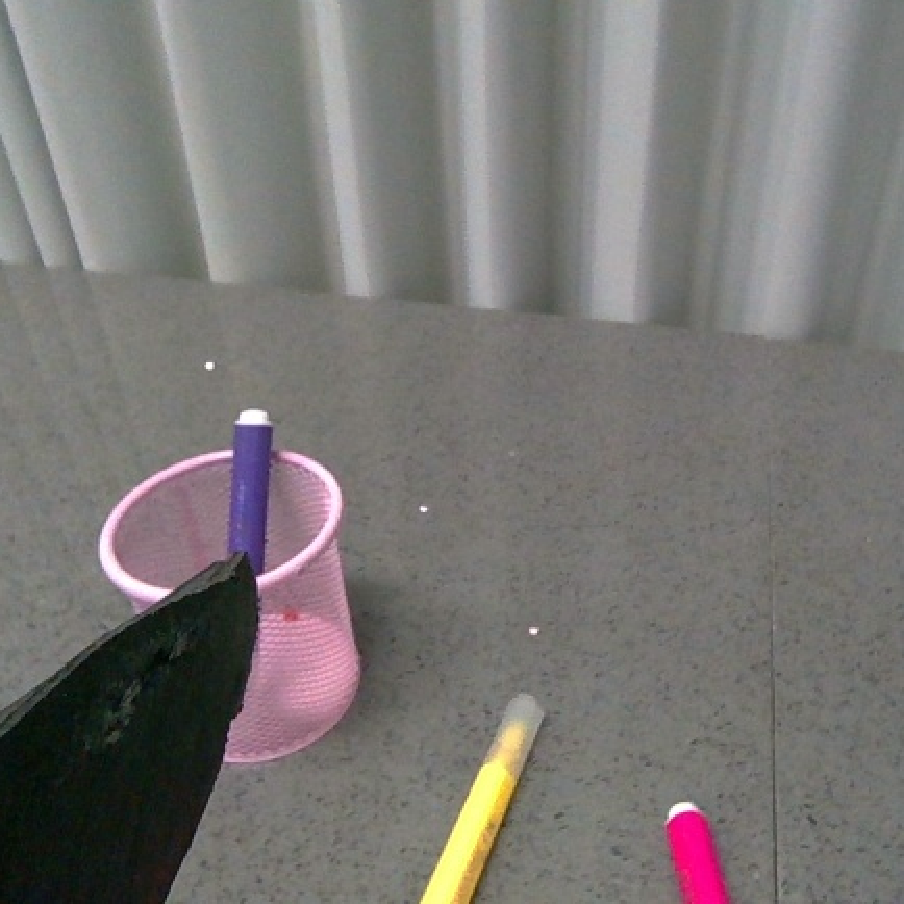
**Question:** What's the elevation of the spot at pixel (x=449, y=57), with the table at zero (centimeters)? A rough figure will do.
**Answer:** 19 cm

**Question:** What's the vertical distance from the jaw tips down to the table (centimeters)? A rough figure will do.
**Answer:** 22 cm

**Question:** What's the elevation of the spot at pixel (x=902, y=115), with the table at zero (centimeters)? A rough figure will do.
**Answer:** 17 cm

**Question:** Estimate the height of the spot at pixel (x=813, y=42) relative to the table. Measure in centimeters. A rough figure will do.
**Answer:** 21 cm

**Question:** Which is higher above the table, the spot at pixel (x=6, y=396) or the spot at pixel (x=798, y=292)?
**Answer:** the spot at pixel (x=798, y=292)

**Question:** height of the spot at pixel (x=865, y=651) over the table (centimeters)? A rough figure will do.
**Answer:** 0 cm

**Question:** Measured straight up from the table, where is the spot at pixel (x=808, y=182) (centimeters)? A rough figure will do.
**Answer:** 12 cm

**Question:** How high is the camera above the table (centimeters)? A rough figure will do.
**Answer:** 29 cm

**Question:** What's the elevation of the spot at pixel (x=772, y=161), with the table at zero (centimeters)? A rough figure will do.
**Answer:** 13 cm

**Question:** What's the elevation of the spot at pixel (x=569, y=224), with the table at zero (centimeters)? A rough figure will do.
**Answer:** 7 cm

